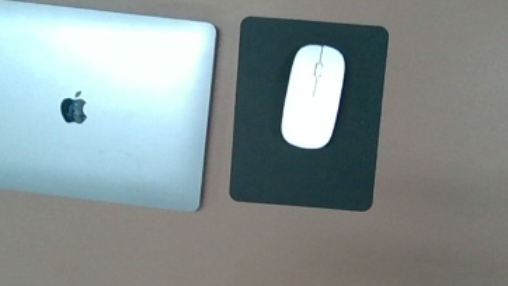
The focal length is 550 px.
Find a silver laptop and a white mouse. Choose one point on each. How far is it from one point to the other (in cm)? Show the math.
Silver laptop: pixel (73, 103), depth: about 60.9 cm
White mouse: pixel (319, 65), depth: about 58.4 cm
Difference in the image plane: about 27.7 cm
Depth difference = 60.9 - 58.4 = 2.5 cm
Straight-line distance = sqrt(difference in the image plane^2 + depth difference^2) = sqrt(27.7^2 + 2.5^2) = 27.8 cm
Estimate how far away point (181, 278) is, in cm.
64.0
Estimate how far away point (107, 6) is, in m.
0.599
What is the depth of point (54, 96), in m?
0.608
